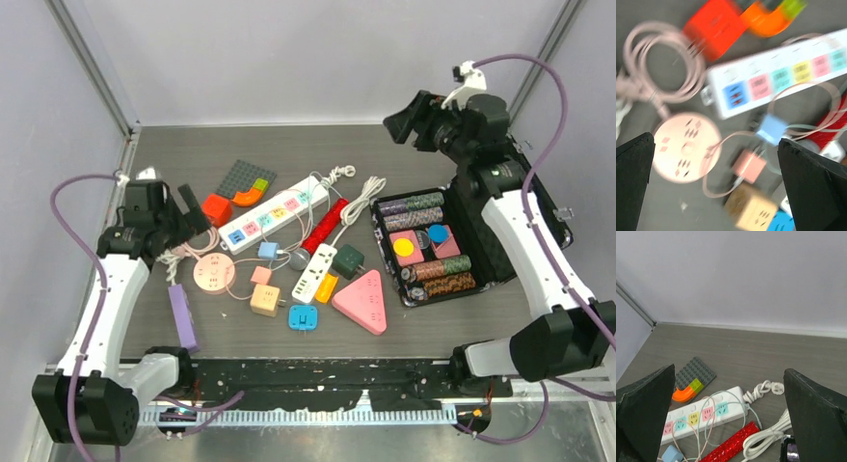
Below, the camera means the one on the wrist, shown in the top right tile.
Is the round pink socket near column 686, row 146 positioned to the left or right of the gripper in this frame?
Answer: To line up with the round pink socket near column 686, row 146, the gripper must shift left.
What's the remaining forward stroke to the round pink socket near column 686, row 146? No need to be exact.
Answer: The forward distance from the fingertips along the gripper's pointing direction to the round pink socket near column 686, row 146 is 3 inches.
